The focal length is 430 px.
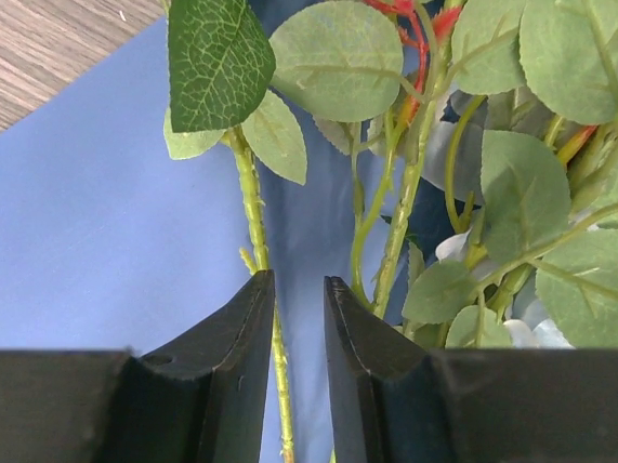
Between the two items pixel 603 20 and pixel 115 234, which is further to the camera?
pixel 115 234

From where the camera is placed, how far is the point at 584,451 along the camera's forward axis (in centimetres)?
3.0

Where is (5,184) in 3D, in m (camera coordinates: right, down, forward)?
(-0.111, -0.017, 0.153)

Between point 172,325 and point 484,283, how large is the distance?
121 mm

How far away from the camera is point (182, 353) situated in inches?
3.01

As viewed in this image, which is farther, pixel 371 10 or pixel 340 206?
pixel 340 206

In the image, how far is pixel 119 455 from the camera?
0.04m

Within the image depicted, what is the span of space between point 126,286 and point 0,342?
0.205 feet

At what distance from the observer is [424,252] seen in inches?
6.38

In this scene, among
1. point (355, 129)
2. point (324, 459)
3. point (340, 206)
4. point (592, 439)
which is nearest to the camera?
point (592, 439)

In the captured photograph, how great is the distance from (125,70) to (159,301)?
0.287ft

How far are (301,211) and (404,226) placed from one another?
0.04 metres

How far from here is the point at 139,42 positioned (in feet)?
0.46

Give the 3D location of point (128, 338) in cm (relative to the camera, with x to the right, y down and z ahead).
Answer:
(-7.6, 4.5, 17.6)

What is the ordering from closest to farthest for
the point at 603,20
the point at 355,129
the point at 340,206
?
the point at 603,20
the point at 355,129
the point at 340,206

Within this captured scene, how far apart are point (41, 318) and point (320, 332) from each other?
11.5cm

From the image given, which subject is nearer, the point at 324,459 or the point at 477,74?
the point at 477,74

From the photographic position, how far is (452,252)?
0.447 feet

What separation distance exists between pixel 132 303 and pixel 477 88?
146mm

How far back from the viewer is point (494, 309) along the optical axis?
0.12 m

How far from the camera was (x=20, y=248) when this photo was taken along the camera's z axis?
161 millimetres

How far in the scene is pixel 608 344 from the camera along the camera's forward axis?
102 mm

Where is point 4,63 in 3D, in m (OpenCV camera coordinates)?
(-0.103, -0.057, 0.141)
